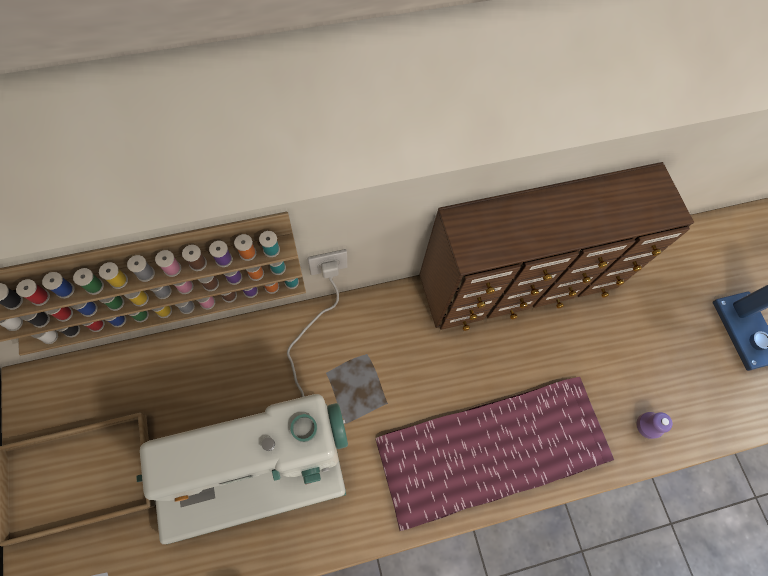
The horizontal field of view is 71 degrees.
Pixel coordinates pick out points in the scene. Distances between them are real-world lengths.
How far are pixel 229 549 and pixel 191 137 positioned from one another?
2.748ft

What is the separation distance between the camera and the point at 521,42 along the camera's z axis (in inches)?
35.48

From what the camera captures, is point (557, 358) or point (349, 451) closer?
point (349, 451)

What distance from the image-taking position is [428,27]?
0.860m

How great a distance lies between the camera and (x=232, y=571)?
1.126 m

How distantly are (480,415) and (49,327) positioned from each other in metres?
0.908

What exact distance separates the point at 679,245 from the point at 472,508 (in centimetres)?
89.3

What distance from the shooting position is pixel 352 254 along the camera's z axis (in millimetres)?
1181

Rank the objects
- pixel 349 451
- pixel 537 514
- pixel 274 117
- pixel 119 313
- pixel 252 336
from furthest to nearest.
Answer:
pixel 537 514
pixel 252 336
pixel 349 451
pixel 119 313
pixel 274 117

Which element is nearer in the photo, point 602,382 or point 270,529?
point 270,529

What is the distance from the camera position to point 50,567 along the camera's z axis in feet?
3.647

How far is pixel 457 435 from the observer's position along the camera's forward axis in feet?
4.057

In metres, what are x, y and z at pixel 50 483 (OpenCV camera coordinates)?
(-0.714, 0.418, 1.162)

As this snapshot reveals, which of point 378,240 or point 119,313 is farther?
point 378,240

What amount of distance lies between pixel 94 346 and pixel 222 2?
99.2cm

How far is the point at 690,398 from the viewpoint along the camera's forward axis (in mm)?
1312

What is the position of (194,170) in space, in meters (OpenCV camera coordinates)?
(-0.303, -0.188, 0.869)

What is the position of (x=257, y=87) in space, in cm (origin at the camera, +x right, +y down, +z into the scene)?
(-19.6, -31.1, 84.1)

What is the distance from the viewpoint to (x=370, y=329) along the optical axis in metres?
1.334

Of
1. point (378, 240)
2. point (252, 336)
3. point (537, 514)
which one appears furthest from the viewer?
point (537, 514)

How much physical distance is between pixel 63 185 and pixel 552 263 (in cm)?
86.8

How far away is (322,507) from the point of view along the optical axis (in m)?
1.180

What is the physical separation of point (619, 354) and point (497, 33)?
0.838 metres
